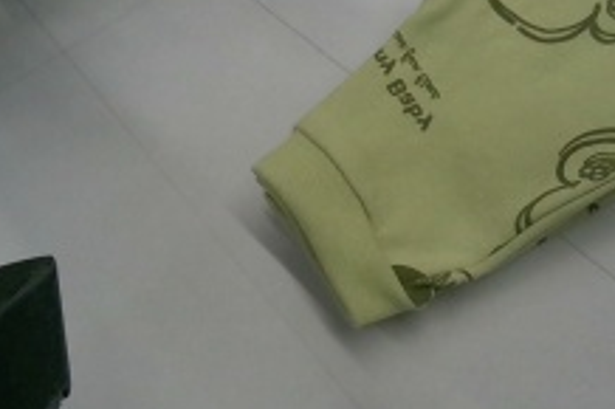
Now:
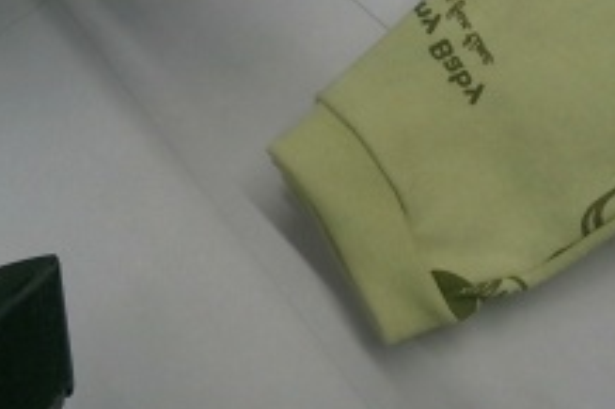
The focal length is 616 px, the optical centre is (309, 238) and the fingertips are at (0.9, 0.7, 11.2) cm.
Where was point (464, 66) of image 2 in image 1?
[415, 100]
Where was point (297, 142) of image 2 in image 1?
[278, 162]
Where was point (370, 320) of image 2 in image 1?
[341, 308]
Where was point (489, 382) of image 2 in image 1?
[444, 361]
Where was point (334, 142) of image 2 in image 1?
[309, 162]
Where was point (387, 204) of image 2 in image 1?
[354, 212]
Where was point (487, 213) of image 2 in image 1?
[438, 218]
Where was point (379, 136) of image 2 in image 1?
[346, 157]
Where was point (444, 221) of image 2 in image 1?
[402, 225]
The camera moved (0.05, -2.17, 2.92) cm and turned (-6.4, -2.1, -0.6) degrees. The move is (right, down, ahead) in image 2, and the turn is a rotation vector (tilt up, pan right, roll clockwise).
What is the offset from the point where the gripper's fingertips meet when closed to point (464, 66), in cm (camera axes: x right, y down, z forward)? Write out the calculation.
In image 1: (415, 100)
Lens distortion: small
With the camera's turn undone = (415, 100) rotated by (6.4, 2.1, 0.6) degrees = (444, 26)
Disparity in y = 26 - 66 = -40 px
Pixels from centre = 26 - 238 = -212 px
Depth = (focal length * move down - pixels from centre * move ahead) / disparity = (616 * (-2.17) - (-212) * 2.92) / (-40) = (-1336.72 - (-619.04)) / (-40) = -717.68 / (-40) = 17.9 cm
Right of the camera = (x - centre x) * depth / focal length = (464 - 309) * 17.9 / 616 = 4.5 cm
Down from the camera = (y - centre y) * depth / focal length = (66 - 238) * 17.9 / 616 = -5.0 cm
Offset = (right, down, depth) - fingertips = (4.5, -5.0, 17.9) - (0.9, 0.7, 11.2) = (3.6, -5.7, 6.7) cm
Between the fingers? no
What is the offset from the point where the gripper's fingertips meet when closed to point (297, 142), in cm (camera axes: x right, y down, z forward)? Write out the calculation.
In image 1: (278, 162)
Lens distortion: small
With the camera's turn undone = (278, 162) rotated by (6.4, 2.1, 0.6) degrees = (301, 91)
Disparity in y = 91 - 142 = -51 px
Pixels from centre = 91 - 238 = -147 px
Depth = (focal length * move down - pixels from centre * move ahead) / disparity = (616 * (-2.17) - (-147) * 2.92) / (-51) = (-1336.72 - (-429.24)) / (-51) = -907.48 / (-51) = 17.8 cm
Right of the camera = (x - centre x) * depth / focal length = (297 - 309) * 17.8 / 616 = -0.3 cm
Down from the camera = (y - centre y) * depth / focal length = (142 - 238) * 17.8 / 616 = -2.8 cm
Offset = (right, down, depth) - fingertips = (-0.3, -2.8, 17.8) - (0.9, 0.7, 11.2) = (-1.2, -3.5, 6.6) cm
Between the fingers? no
